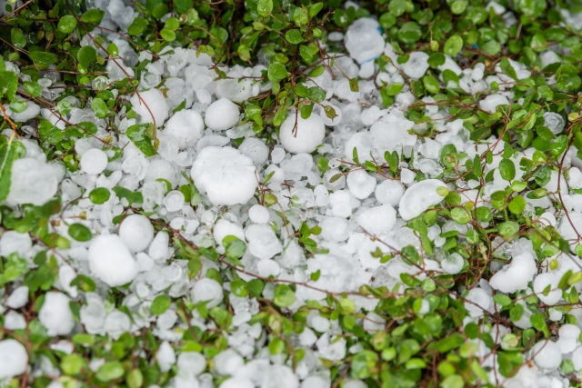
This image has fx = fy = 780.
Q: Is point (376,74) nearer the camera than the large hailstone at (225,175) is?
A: No.
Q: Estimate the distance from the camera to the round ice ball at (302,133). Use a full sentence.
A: From where the picture was taken, the round ice ball at (302,133) is about 43.6 centimetres away.
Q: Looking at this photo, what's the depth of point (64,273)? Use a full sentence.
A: Looking through the camera, point (64,273) is about 37.4 centimetres away.
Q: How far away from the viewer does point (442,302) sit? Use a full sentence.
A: Relative to the camera, point (442,302) sits at a depth of 38.7 centimetres.
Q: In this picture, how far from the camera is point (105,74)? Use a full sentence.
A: The depth at point (105,74) is 44.3 centimetres.
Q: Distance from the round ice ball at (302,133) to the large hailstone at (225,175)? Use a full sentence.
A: A straight line from the large hailstone at (225,175) to the round ice ball at (302,133) would be 5.6 centimetres long.
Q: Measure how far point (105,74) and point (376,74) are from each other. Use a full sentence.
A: The direct distance between point (105,74) and point (376,74) works out to 16.2 centimetres.
